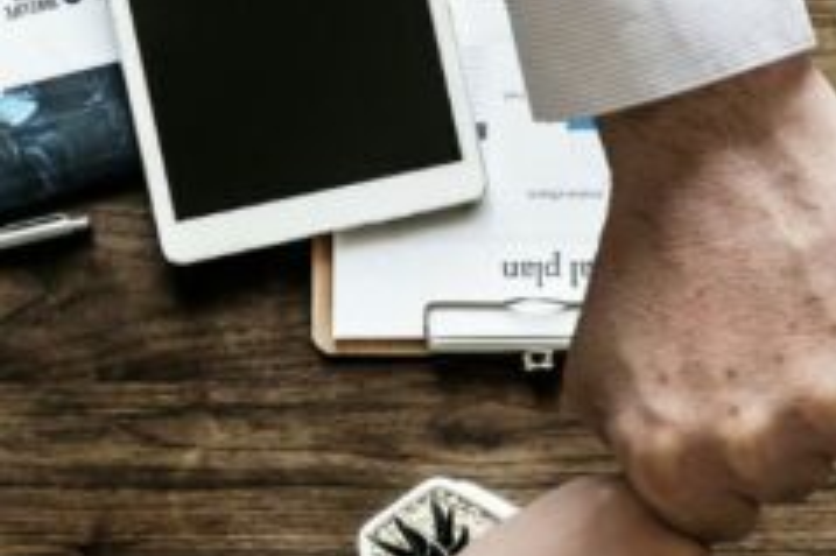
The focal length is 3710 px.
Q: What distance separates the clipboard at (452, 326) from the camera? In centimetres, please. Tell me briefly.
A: The distance between the lens and the clipboard at (452, 326) is 146.0 centimetres.
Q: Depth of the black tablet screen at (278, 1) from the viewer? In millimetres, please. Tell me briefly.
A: The black tablet screen at (278, 1) appears at a camera distance of 1460 millimetres.
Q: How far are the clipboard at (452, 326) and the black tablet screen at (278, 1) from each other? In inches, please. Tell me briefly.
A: Between the clipboard at (452, 326) and the black tablet screen at (278, 1), the distance is 5.7 inches.
